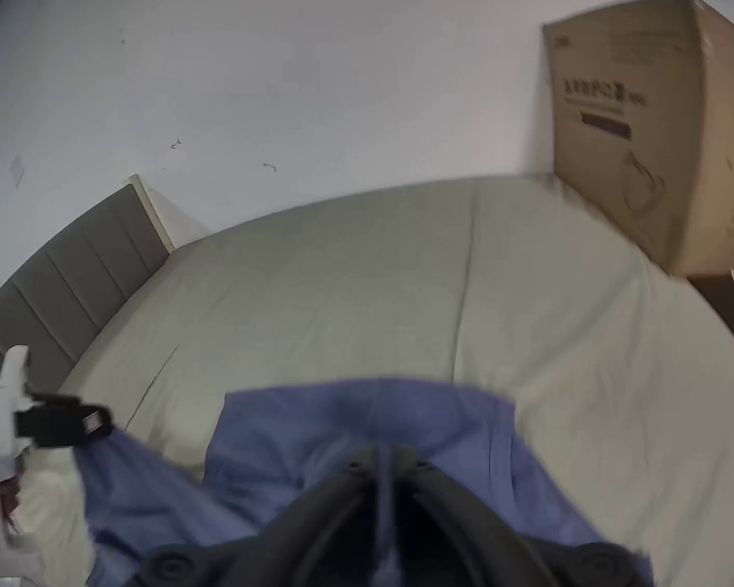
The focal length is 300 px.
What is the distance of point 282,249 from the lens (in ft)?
2.304

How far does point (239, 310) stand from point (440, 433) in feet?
1.410

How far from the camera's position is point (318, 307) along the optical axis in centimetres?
46.8

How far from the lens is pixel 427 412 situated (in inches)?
10.55

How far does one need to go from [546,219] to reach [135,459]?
83.8 cm

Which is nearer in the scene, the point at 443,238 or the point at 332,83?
the point at 443,238

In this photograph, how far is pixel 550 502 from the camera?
0.167 meters

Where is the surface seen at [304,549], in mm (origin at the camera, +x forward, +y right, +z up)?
(48, -15, -56)

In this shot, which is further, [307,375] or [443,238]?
[443,238]

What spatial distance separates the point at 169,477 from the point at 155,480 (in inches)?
1.08

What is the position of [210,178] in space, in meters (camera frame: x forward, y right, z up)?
(0.946, -0.571, 0.430)

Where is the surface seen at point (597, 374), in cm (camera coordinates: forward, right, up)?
(25.1, 25.4, -8.3)

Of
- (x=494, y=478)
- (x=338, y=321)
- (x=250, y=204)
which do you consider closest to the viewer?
(x=494, y=478)

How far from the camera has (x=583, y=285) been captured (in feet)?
1.190

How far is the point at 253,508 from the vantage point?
222mm

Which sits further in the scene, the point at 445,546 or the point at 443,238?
the point at 443,238

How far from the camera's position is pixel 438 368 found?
1.043ft

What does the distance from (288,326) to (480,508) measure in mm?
418

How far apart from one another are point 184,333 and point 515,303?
592 millimetres

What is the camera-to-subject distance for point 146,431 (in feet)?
1.098

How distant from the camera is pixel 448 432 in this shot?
0.247m

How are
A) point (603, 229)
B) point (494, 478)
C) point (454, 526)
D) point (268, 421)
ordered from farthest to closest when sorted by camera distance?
1. point (603, 229)
2. point (268, 421)
3. point (494, 478)
4. point (454, 526)

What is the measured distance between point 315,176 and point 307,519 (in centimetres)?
98.3
